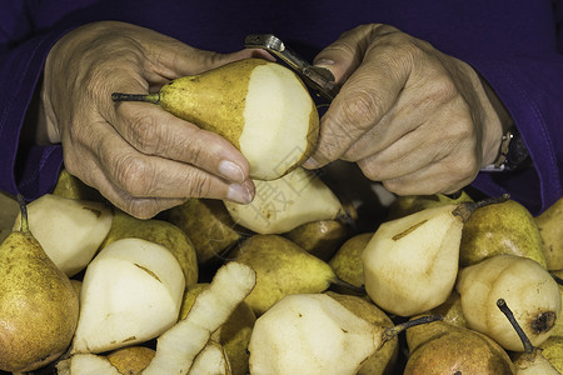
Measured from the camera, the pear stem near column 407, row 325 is 48.7 cm away.
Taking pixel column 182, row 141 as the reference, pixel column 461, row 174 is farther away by 12.1 cm.
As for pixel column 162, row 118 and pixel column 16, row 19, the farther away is pixel column 16, row 19.
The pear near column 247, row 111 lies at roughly 46.0 cm from the camera.
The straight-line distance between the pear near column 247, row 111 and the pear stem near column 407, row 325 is 15.0 cm.
